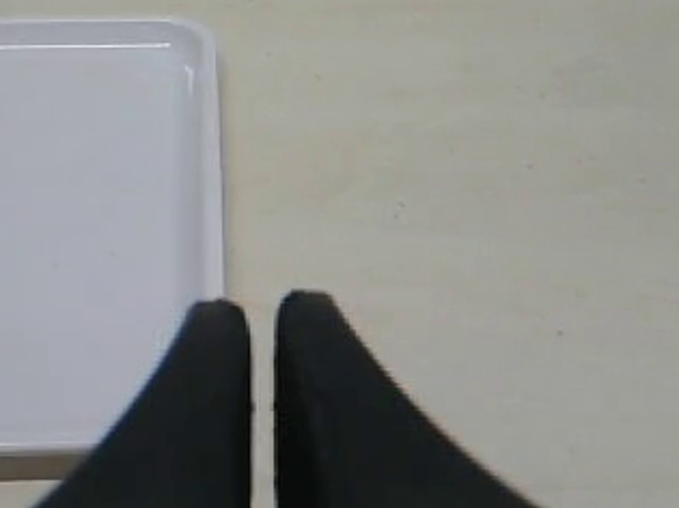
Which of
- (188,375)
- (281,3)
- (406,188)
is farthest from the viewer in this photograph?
(281,3)

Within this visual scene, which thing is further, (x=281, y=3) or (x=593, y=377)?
(x=281, y=3)

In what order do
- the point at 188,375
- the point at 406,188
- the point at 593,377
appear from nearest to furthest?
the point at 188,375
the point at 593,377
the point at 406,188

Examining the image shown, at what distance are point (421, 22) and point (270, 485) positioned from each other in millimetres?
300

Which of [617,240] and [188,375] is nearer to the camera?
[188,375]

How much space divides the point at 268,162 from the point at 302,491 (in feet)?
1.226

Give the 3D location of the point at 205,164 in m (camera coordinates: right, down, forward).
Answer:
(-0.056, -0.037, 0.446)

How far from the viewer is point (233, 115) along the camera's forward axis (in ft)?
1.599

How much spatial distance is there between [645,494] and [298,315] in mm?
269

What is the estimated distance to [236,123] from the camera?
0.483 metres

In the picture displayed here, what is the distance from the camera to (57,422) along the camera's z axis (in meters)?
0.351

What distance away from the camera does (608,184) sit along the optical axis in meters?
0.470

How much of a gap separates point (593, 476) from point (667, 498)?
0.86 inches

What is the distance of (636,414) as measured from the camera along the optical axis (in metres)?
0.378

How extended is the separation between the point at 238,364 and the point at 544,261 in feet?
1.119

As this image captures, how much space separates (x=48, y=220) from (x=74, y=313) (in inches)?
2.12

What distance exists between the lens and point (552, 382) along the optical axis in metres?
0.385

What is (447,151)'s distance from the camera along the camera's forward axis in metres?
0.479

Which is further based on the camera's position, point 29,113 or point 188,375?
point 29,113

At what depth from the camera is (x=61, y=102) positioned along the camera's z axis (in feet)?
1.584

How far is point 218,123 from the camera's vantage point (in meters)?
0.471

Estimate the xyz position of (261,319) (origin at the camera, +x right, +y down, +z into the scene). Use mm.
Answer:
(-28, 24, 393)

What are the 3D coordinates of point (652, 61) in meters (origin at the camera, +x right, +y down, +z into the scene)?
(0.156, -0.098, 0.549)
